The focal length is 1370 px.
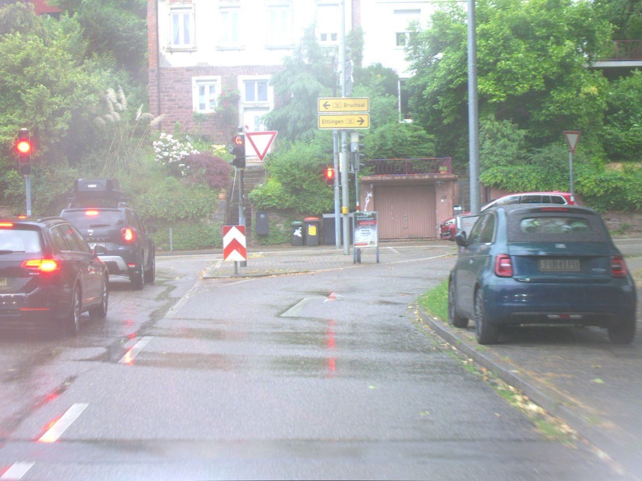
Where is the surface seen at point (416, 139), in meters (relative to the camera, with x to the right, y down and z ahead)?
(3.69, -3.90, 53.25)

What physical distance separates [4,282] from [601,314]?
6.70 metres

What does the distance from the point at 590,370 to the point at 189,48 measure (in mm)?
48512

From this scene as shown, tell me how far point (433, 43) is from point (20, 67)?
16.6 meters

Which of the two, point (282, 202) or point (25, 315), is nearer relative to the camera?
point (25, 315)

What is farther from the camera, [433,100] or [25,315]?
[433,100]

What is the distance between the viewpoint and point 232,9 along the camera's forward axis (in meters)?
59.4

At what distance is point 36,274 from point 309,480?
860cm

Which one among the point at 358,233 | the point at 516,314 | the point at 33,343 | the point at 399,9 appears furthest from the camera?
the point at 399,9

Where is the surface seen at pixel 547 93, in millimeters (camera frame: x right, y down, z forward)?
(8759, -5624, 53169)

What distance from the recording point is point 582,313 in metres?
14.2

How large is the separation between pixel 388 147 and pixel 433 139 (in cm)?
179

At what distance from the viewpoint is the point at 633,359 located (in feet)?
45.9

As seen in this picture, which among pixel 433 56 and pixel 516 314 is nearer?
pixel 516 314

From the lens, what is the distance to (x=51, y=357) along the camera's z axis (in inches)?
621

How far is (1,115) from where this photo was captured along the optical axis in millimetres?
51488

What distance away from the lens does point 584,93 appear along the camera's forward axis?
52162 mm

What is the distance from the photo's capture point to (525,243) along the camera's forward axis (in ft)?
47.7

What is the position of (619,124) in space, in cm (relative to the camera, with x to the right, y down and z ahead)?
(1184, -458, 5465)

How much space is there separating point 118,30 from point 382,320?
31732 mm

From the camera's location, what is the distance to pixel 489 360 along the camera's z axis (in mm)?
14023

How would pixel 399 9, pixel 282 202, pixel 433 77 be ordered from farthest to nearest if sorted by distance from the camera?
pixel 399 9
pixel 433 77
pixel 282 202

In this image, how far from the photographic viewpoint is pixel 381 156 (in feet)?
170
